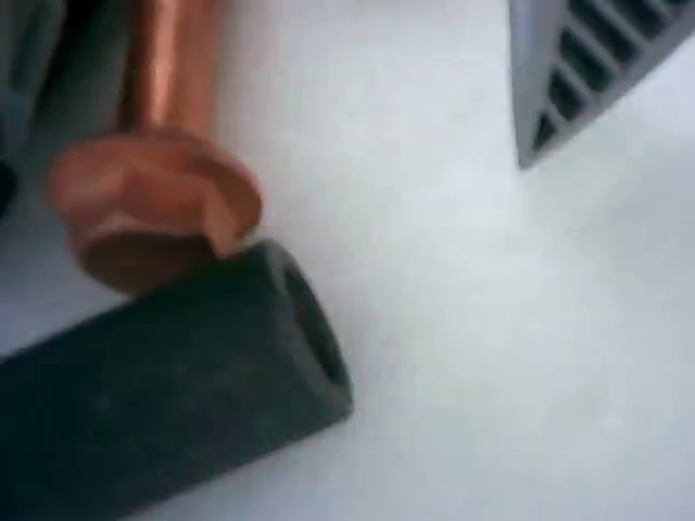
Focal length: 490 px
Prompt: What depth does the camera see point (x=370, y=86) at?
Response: Point (x=370, y=86) sits about 12.2 centimeters away.

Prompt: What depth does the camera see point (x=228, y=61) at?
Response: Point (x=228, y=61) sits about 11.6 centimeters away.

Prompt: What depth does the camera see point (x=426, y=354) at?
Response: Point (x=426, y=354) sits about 14.7 centimeters away.

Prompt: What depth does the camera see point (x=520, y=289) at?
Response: Point (x=520, y=289) sits about 14.2 centimeters away.

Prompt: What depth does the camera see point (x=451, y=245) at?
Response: Point (x=451, y=245) sits about 13.7 centimeters away.

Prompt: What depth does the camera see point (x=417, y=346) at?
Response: Point (x=417, y=346) sits about 14.6 centimeters away.

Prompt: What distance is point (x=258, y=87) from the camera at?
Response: It's roughly 11.9 centimeters from the lens.

